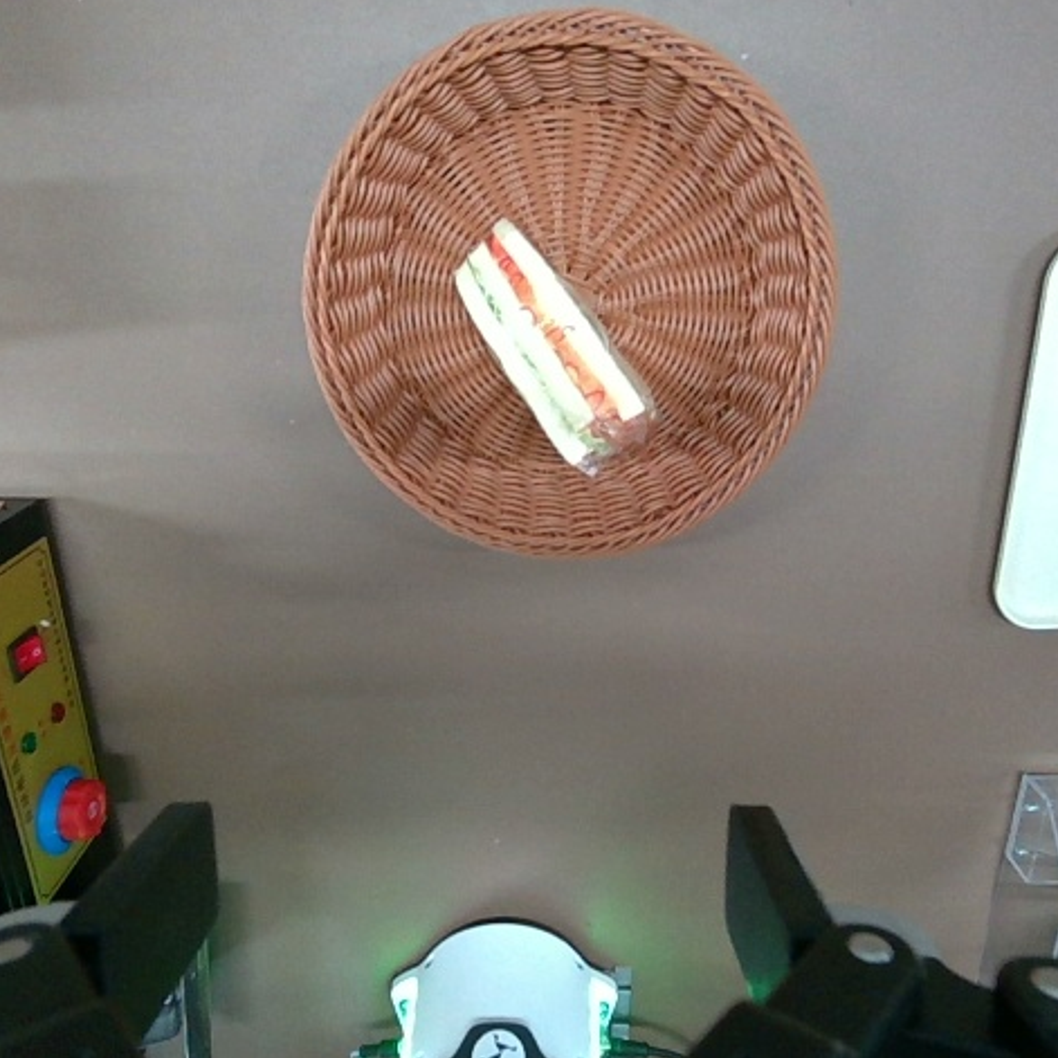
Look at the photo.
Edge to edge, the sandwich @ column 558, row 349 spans 52 mm.
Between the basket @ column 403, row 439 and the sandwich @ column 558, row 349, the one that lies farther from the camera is the basket.
